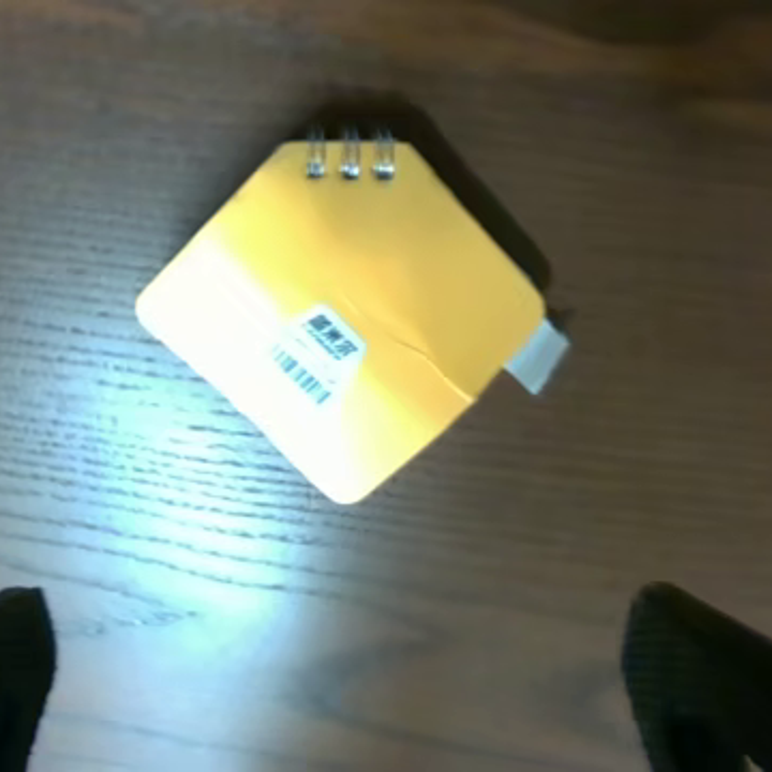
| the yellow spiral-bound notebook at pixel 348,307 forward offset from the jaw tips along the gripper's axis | 0.093 meters. |
